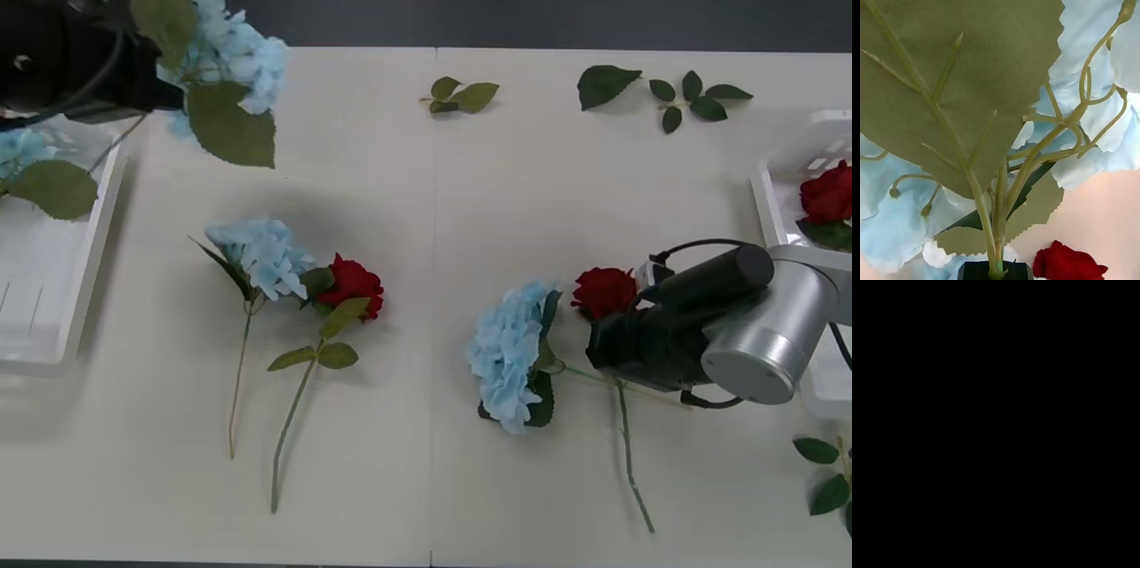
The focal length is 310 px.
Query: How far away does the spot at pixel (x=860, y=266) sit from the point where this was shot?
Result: 0.286 m
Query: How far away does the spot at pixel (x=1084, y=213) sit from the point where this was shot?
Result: 0.395 m
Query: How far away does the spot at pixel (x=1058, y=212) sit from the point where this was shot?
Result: 0.378 m
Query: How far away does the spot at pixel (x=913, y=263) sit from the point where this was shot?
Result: 0.303 m
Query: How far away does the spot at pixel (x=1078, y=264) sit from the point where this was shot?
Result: 0.327 m
